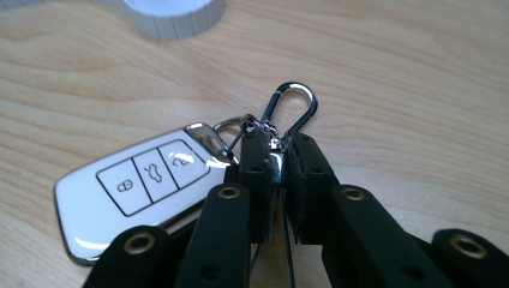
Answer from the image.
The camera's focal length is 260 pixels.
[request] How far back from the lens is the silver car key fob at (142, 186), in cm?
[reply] The silver car key fob at (142, 186) appears at a camera distance of 9.5cm.
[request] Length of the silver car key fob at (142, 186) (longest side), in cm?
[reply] The longest side of the silver car key fob at (142, 186) is approximately 6.2cm.
